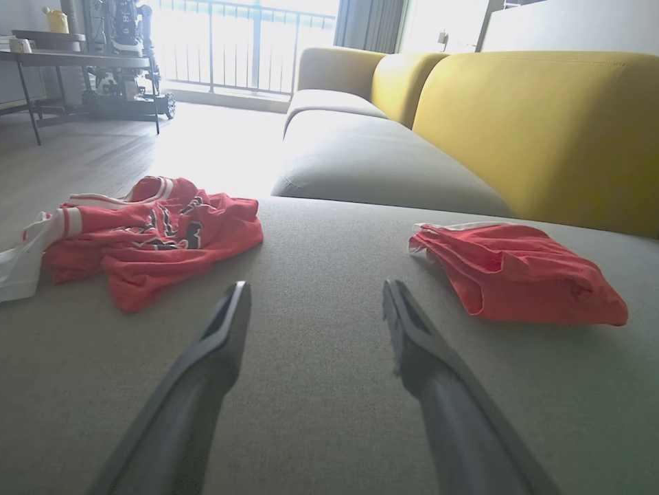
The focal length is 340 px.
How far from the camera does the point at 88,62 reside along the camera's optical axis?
1.743m

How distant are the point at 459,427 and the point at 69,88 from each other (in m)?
3.122

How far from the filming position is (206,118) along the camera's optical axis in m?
2.712

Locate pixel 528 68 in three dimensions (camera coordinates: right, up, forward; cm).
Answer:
(50.6, 45.5, 84.6)

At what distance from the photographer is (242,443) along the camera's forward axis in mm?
212

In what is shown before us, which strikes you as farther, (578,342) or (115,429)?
(578,342)

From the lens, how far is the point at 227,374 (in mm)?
79

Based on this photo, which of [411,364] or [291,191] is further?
[291,191]

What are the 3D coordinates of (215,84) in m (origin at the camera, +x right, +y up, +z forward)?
(-1.202, 1.712, 3.388)

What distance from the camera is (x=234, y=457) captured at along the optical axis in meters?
0.205

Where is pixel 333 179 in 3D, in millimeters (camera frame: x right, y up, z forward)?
(8, 153, 748)

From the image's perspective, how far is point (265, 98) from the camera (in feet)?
10.959

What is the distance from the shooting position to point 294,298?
31.5cm

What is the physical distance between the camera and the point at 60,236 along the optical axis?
297 mm

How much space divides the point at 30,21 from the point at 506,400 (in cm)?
346.3

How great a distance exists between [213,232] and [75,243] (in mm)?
127

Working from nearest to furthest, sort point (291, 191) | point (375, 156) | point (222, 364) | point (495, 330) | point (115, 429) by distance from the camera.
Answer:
1. point (222, 364)
2. point (115, 429)
3. point (495, 330)
4. point (291, 191)
5. point (375, 156)

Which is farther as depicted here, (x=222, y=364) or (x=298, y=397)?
(x=298, y=397)

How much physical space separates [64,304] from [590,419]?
1.440ft

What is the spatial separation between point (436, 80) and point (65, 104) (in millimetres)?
2414

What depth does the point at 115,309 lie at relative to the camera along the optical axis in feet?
0.917

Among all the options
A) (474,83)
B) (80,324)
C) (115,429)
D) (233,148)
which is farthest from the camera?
(233,148)

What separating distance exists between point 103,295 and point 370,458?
257 mm
